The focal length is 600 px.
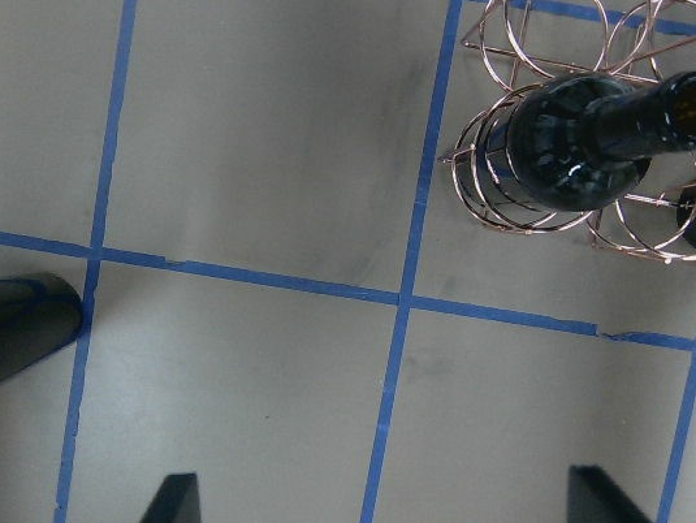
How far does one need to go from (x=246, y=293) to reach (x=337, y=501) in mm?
184

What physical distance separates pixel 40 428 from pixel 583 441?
43.5 centimetres

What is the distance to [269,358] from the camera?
47.6 centimetres

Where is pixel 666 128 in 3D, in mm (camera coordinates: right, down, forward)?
(117, -49, 221)

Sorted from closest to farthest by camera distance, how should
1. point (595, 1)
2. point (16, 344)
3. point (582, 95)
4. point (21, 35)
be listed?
point (582, 95)
point (16, 344)
point (595, 1)
point (21, 35)

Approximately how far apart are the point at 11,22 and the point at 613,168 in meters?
0.437

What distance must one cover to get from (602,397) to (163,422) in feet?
1.153

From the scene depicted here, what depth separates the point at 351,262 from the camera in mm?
470

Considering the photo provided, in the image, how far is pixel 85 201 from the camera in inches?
18.22

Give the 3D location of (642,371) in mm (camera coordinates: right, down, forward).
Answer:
(234, 88, 482)

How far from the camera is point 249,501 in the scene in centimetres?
48.5

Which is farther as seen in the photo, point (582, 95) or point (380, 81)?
point (380, 81)

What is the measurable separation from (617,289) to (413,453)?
20.7 centimetres

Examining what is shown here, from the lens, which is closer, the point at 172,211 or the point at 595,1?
the point at 595,1

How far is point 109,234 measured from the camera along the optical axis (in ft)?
1.527

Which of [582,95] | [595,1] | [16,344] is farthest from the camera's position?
[595,1]

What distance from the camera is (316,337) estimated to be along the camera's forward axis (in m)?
0.475

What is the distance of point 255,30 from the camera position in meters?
0.454

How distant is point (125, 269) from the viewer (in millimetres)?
468

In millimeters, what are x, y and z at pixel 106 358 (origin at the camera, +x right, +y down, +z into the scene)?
(-192, 77, 474)

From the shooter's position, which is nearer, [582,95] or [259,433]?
[582,95]

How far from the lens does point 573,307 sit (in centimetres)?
47.6

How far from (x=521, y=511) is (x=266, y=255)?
0.292 metres
